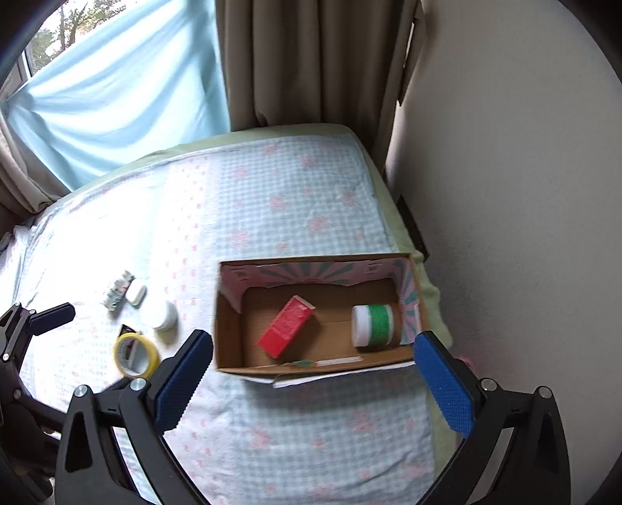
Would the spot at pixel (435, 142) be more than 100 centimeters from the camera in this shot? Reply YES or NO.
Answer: NO
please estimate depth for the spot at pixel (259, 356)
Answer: 39.6 centimeters
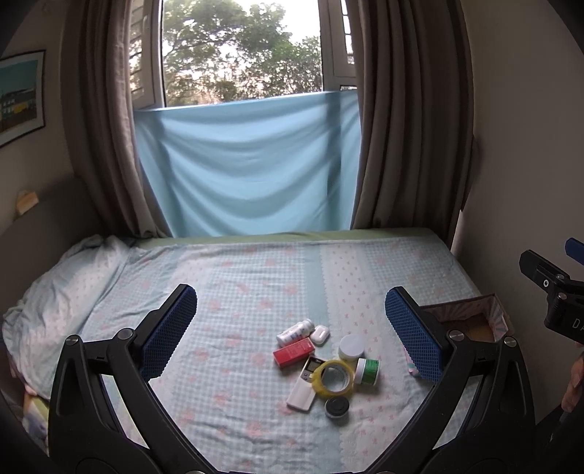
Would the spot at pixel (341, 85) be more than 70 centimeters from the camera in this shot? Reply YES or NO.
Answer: YES
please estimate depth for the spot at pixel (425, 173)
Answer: 91.2 centimeters
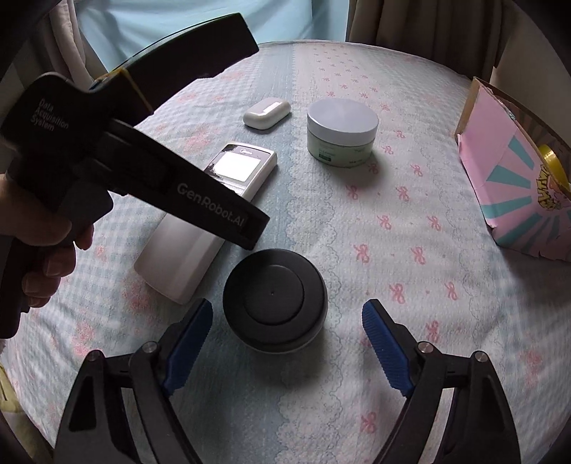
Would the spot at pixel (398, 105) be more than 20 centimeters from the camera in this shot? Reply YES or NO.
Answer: YES
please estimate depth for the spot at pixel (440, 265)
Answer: 14.2 centimeters
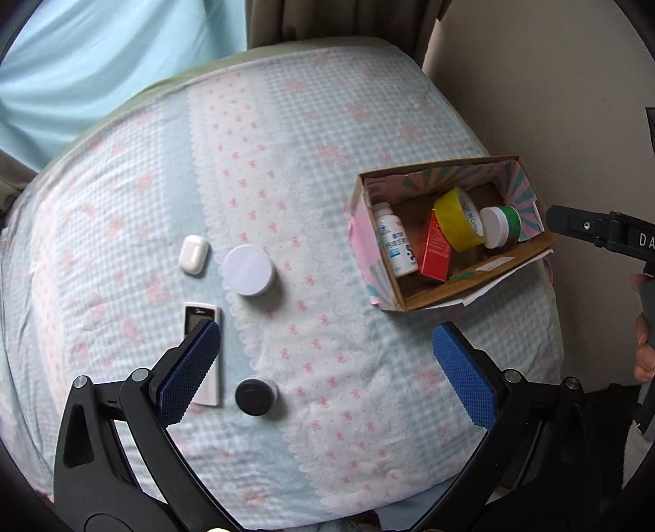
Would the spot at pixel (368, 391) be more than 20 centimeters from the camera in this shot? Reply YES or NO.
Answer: YES
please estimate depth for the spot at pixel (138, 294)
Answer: 33.2 centimeters
